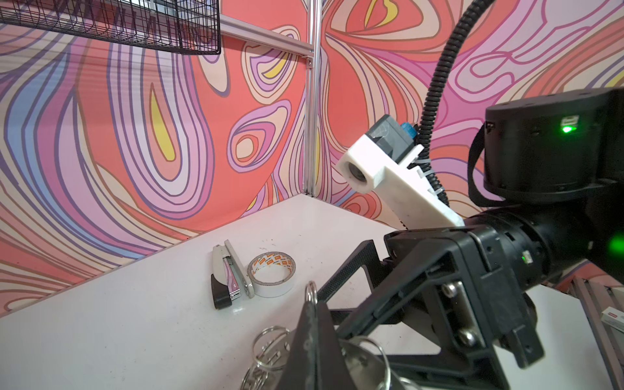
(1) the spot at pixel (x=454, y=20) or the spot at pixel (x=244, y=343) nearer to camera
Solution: the spot at pixel (x=244, y=343)
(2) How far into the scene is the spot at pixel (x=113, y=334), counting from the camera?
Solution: 313 millimetres
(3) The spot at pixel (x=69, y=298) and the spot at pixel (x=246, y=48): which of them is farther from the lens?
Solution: the spot at pixel (x=246, y=48)
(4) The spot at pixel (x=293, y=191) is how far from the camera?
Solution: 827 millimetres
